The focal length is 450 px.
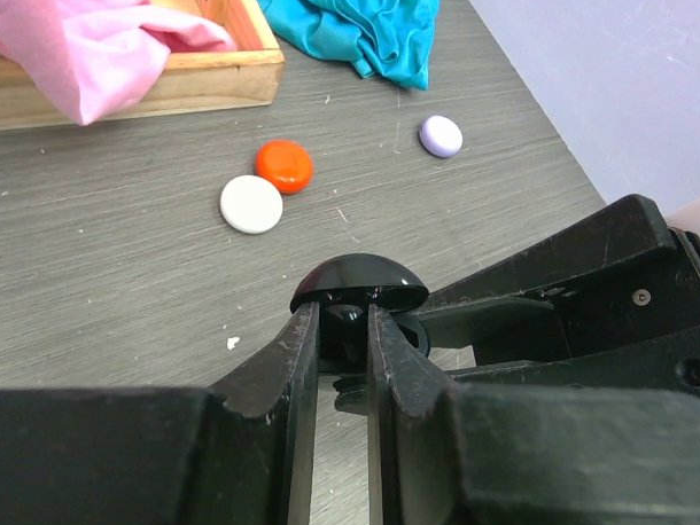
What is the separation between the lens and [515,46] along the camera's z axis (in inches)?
26.25

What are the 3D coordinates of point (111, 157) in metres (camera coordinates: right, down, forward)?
(-0.183, -0.081, 0.342)

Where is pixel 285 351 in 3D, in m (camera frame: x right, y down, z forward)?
(-0.015, 0.020, 0.103)

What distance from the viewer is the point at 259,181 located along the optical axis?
36.4 centimetres

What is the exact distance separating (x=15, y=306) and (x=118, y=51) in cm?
17.6

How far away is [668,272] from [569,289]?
3.0 centimetres

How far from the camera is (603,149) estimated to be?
0.606m

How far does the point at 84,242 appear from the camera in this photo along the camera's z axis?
307 millimetres

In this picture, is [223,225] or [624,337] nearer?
[624,337]

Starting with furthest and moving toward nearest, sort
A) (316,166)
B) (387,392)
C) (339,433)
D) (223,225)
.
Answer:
(316,166) → (223,225) → (339,433) → (387,392)

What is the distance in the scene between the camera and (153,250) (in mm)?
324

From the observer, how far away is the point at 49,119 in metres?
0.328

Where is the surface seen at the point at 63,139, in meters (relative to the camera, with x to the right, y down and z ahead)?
(-0.215, -0.093, 0.333)

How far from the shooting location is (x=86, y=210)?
317 millimetres

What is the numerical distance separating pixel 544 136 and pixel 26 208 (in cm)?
57.5

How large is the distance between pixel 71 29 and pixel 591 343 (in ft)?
1.183

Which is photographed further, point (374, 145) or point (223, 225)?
point (374, 145)

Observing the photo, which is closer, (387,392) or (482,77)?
(387,392)

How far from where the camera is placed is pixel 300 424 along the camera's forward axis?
7.9cm

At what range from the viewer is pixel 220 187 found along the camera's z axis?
14.51 inches

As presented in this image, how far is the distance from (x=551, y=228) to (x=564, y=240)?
0.390m

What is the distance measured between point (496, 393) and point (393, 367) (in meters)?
0.060

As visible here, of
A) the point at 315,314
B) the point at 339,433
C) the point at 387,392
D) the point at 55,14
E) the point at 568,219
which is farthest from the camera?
the point at 568,219
